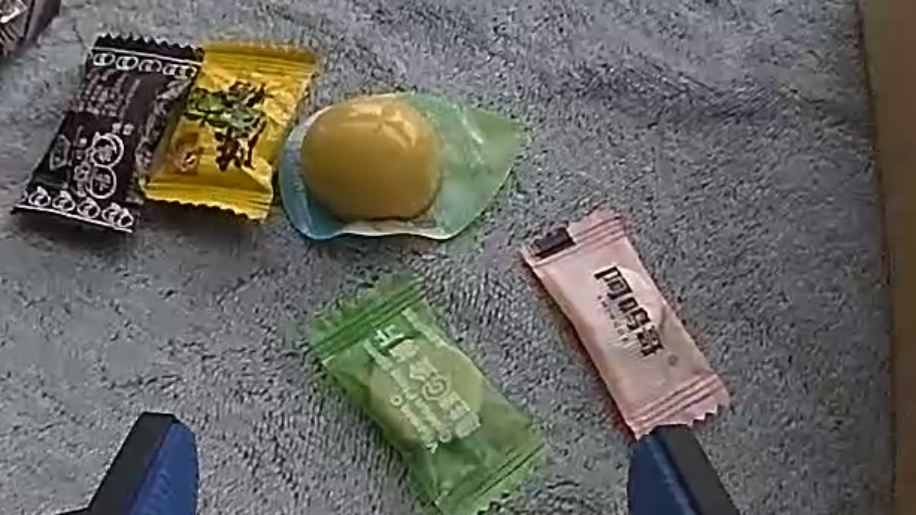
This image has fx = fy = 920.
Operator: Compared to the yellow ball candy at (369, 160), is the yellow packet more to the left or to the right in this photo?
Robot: Left
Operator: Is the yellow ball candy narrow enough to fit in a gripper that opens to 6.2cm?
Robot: Yes
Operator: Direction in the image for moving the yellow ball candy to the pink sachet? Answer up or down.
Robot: Down
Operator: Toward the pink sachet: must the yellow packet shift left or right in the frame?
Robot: Right
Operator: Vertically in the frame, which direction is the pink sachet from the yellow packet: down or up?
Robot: Down
